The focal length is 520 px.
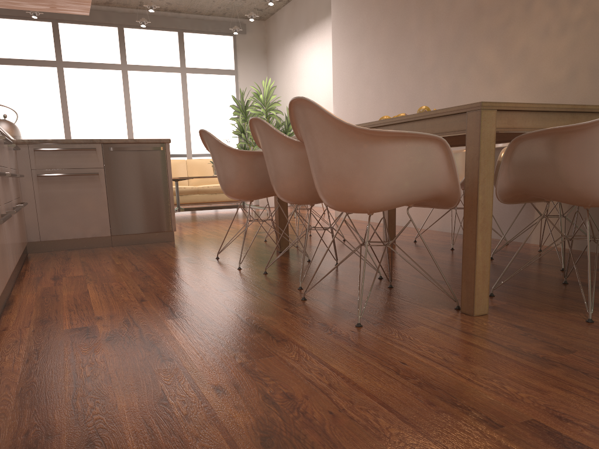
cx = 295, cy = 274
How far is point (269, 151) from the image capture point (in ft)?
8.66

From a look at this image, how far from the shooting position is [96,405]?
1350 millimetres

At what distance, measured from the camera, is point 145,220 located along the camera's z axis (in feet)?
14.8

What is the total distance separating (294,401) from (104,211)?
3.54m

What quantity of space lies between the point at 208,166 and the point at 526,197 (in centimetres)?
687

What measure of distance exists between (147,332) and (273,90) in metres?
7.19

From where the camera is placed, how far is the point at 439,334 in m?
1.83

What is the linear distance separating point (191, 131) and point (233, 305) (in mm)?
7912

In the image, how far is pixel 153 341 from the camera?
1855 millimetres

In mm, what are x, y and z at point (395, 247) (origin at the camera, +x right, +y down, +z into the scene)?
(756, -209, 3904)

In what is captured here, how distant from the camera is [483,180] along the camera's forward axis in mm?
1938

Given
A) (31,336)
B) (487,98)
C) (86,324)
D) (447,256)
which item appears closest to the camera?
(31,336)

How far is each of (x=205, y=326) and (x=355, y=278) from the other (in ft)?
3.49

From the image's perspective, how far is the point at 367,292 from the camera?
2499 mm

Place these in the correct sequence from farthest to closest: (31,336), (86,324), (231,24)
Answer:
(231,24) → (86,324) → (31,336)

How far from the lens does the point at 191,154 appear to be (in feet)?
31.5

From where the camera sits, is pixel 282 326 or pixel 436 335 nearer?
pixel 436 335

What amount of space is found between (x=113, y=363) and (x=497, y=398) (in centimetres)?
115

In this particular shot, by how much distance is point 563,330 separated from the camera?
183 cm

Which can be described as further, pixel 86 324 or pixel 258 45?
pixel 258 45

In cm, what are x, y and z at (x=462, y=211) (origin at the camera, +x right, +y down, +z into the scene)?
(144, -55, 447)

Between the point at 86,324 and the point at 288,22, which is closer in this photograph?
the point at 86,324

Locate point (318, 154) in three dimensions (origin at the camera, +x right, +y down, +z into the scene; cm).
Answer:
(9, -47, 201)
